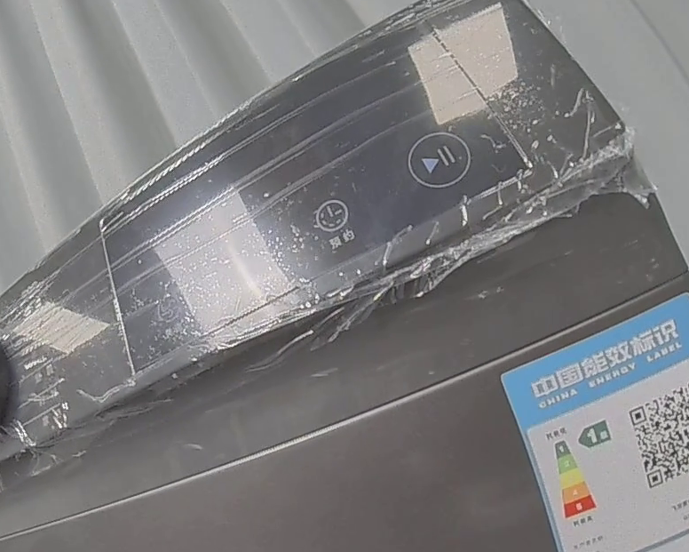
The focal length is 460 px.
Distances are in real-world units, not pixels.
the spot at pixel x=349, y=377 / the spot at pixel x=368, y=435 distance: 2.0 cm
the spot at pixel x=192, y=316 range from camera: 15.8 cm
the spot at pixel x=349, y=377 z-depth: 15.0 cm
the spot at pixel x=482, y=44 depth estimate: 15.0 cm
